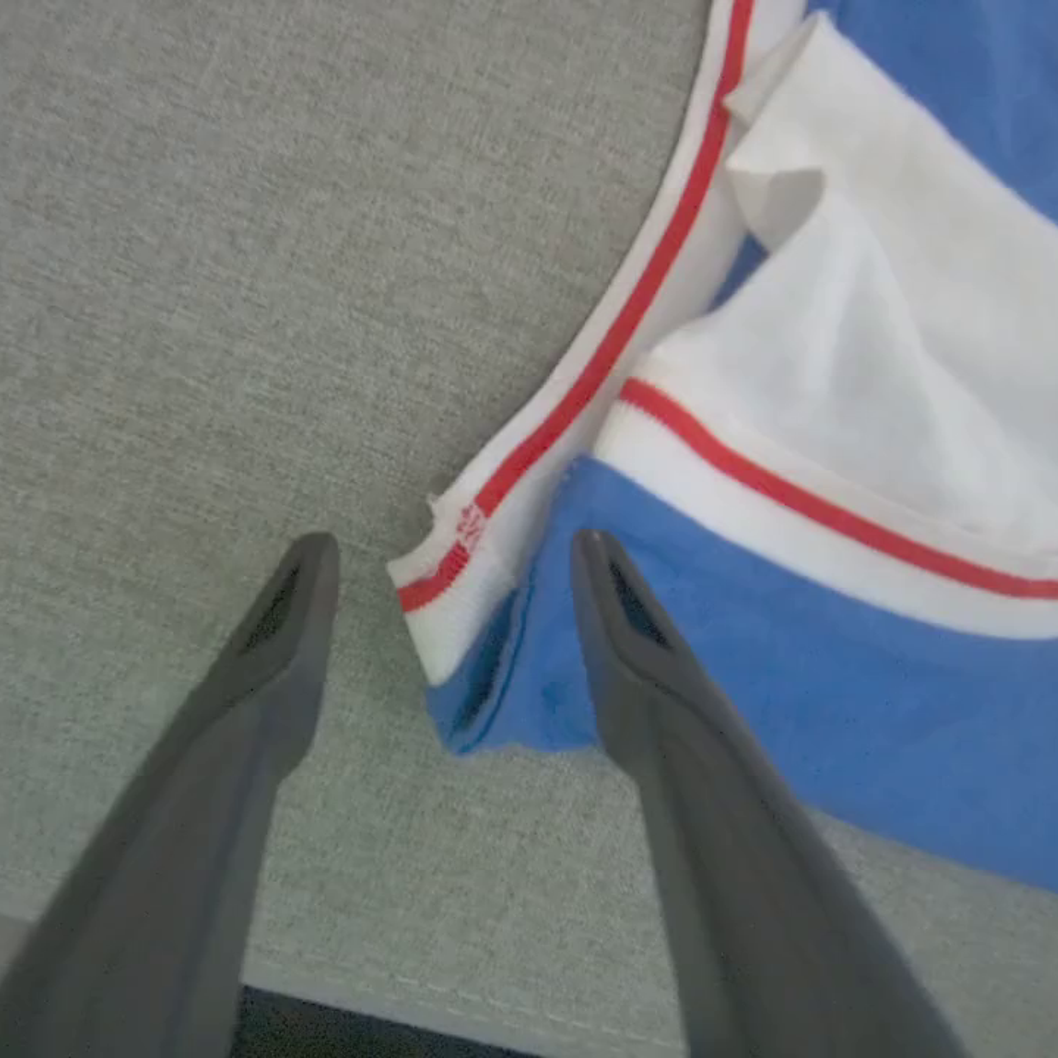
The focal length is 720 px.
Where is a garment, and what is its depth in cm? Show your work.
Pixel: (944, 472)
Edges: (869, 828), (1027, 205)
Span in the image = sqrt((1027 - 869)**2 + (828 - 205)**2) = 643 px
Real span ~ 12.6 cm
Depth = focal length * real span / span in the image = 720 * 12.6 / 643 = 14.1 cm
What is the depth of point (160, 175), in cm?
12.2
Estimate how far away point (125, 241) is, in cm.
12.1
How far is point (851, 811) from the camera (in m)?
0.142
